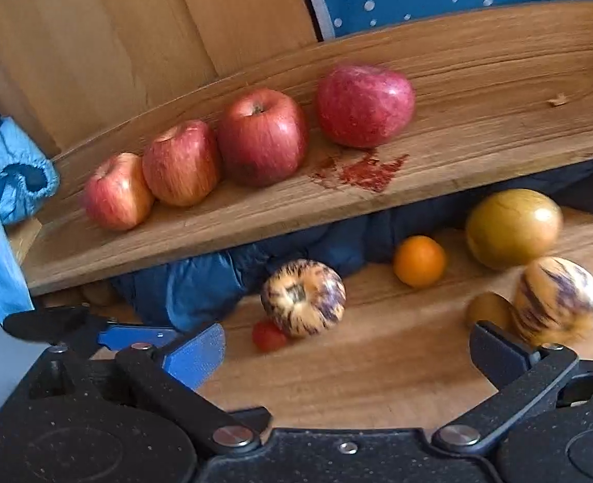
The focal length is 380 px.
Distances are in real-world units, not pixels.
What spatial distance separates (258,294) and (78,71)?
10.76 inches

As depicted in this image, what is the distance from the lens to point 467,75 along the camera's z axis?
274 mm

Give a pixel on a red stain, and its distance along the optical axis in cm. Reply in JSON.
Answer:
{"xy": [369, 174], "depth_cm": 25.2}

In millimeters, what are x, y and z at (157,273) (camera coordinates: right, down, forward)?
(-109, 25, 288)

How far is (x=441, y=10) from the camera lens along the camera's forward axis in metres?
0.248

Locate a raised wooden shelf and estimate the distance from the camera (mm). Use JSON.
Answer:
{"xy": [523, 122], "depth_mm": 233}

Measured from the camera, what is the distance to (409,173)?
23.9 centimetres

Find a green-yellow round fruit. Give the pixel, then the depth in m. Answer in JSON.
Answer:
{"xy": [513, 227], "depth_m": 0.208}

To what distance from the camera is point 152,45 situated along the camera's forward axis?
291 mm

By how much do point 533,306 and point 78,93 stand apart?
0.414 meters

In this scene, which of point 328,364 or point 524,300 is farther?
point 328,364

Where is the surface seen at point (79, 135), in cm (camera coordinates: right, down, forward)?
(-23.2, -10.8, 35.2)

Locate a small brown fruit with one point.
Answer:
(488, 310)

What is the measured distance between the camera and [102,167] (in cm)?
30.1

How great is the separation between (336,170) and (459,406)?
17.5cm

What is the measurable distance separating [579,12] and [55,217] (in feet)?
1.899

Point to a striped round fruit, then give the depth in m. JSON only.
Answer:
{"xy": [301, 296], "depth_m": 0.237}

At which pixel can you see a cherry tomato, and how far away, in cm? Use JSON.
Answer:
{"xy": [268, 336], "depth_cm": 25.6}

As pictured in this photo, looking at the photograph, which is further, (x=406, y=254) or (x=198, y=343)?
(x=406, y=254)

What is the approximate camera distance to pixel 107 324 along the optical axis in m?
0.229

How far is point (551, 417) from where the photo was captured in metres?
0.053

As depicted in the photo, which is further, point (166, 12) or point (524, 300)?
point (166, 12)

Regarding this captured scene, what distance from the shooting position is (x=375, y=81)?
233 mm
